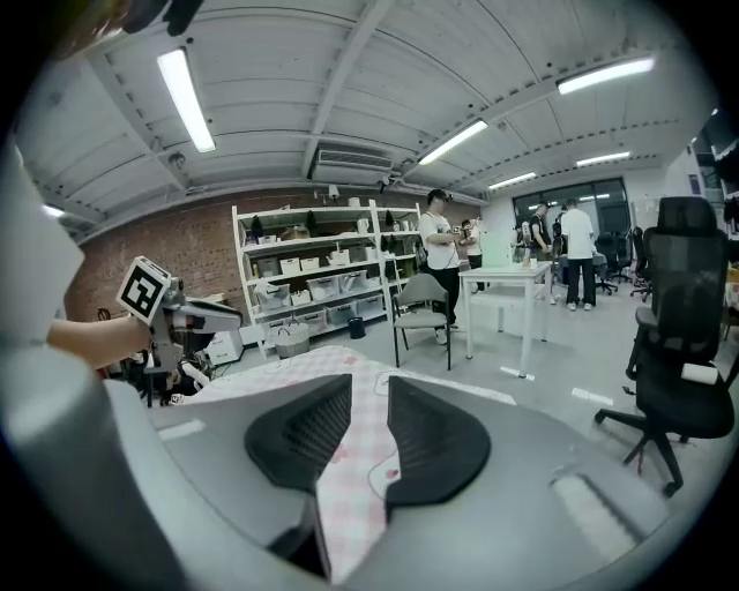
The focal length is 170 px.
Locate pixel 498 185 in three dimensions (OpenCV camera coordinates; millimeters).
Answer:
(3139, -2641, 3367)

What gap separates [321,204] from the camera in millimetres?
2863

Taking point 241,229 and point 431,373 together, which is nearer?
point 431,373

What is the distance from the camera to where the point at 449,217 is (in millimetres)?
4375

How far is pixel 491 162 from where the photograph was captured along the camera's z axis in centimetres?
286.5

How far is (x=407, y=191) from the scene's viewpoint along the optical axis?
349.1cm

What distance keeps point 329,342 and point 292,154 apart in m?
2.916

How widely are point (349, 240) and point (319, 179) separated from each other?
122.9 cm

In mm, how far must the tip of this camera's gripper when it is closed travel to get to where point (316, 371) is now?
354

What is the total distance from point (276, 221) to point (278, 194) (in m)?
0.732

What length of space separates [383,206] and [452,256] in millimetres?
2324

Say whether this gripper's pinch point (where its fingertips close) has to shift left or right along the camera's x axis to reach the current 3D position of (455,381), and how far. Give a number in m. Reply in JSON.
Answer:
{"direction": "right", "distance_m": 0.657}

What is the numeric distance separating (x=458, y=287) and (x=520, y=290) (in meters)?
0.650

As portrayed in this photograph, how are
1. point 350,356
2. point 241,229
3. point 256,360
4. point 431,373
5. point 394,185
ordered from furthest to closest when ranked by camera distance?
1. point 394,185
2. point 241,229
3. point 256,360
4. point 431,373
5. point 350,356

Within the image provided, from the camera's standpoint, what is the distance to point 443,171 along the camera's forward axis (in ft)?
11.200

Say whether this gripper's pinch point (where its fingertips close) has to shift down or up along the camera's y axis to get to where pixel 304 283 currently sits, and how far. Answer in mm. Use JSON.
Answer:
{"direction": "up", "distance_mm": 177}

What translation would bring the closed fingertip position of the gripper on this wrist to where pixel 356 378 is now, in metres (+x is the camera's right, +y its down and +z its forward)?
(-0.028, 0.137, 0.249)

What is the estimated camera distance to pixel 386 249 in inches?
110.54

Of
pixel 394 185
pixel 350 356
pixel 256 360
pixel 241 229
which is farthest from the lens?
pixel 394 185

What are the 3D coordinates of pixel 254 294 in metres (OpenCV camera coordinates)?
(-1.833, 0.058, 2.416)

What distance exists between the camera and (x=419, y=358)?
160.9 centimetres

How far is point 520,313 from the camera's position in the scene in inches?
79.28

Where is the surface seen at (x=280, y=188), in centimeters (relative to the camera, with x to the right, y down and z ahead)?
(-157.5, -175.7, 252.4)

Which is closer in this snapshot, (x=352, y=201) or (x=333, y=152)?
(x=333, y=152)

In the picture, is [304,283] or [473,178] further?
[473,178]

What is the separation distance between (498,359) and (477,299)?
1.995ft

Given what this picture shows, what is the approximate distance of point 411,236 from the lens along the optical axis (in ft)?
11.106
